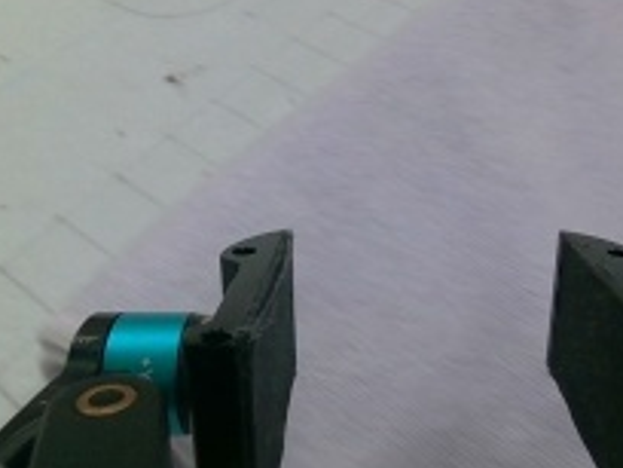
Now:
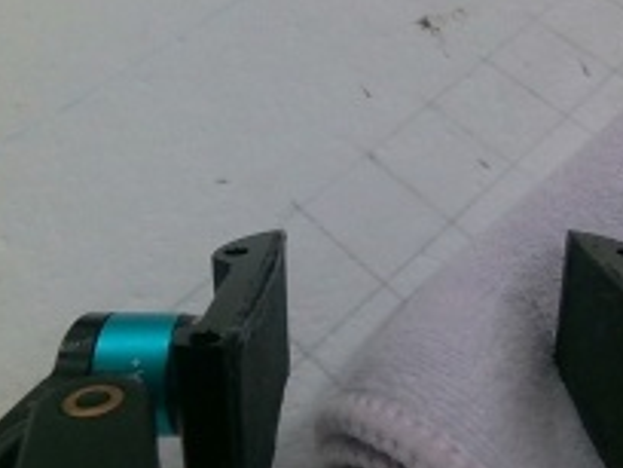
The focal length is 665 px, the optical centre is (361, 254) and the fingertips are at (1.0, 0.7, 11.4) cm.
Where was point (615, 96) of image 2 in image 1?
[309, 116]
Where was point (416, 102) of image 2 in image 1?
[158, 136]
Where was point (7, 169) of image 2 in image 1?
out of view
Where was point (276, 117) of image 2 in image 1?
[48, 157]
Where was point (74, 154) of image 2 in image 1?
out of view
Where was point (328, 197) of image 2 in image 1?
[87, 210]
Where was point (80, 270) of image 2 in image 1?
out of view
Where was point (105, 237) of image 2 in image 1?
out of view
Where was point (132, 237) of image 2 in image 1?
out of view
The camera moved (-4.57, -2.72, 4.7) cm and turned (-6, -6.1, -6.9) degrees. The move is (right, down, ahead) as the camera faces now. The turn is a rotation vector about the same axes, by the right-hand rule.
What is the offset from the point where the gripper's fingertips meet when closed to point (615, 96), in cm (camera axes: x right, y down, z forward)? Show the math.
Same point in image 1: (309, 116)
Lens distortion: small
With the camera's turn undone = (309, 116) rotated by (6, 6.1, 6.9) degrees = (401, 41)
Disparity in x = 401 − 615 = -214 px
Pixels from centre = 401 − 361 = 40 px
Depth = (focal length × move right − pixels from centre × move ahead) ÷ disparity = (665 × (-4.57) − 40 × 4.7) ÷ (-214) = (-3039.05 − 188) ÷ (-214) = -3227.05 ÷ (-214) = 15.1 cm
Right of the camera = (x − centre x) × depth ÷ focal length = (615 − 361) × 15.1 ÷ 665 = 5.8 cm
Down from the camera = (y − centre y) × depth ÷ focal length = (96 − 254) × 15.1 ÷ 665 = -3.6 cm
Offset = (right, down, depth) − fingertips = (5.8, -3.6, 15.1) − (1.0, 0.7, 11.4) = (4.8, -4.3, 3.7) cm
Between the fingers? no
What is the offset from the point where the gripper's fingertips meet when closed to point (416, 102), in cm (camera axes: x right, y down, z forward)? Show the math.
Same point in image 1: (158, 136)
Lens distortion: small
With the camera's turn undone = (158, 136) rotated by (6, 6.1, 6.9) degrees = (249, 47)
Disparity in x = 249 − 416 = -167 px
Pixels from centre = 249 − 361 = -112 px
Depth = (focal length × move right − pixels from centre × move ahead) ÷ disparity = (665 × (-4.57) − (-112) × 4.7) ÷ (-167) = (-3039.05 − (-526.4)) ÷ (-167) = -2512.65 ÷ (-167) = 15.0 cm
Right of the camera = (x − centre x) × depth ÷ focal length = (416 − 361) × 15.0 ÷ 665 = 1.2 cm
Down from the camera = (y − centre y) × depth ÷ focal length = (102 − 254) × 15.0 ÷ 665 = -3.4 cm
Offset = (right, down, depth) − fingertips = (1.2, -3.4, 15.0) − (1.0, 0.7, 11.4) = (0.2, -4.1, 3.6) cm
Between the fingers? no
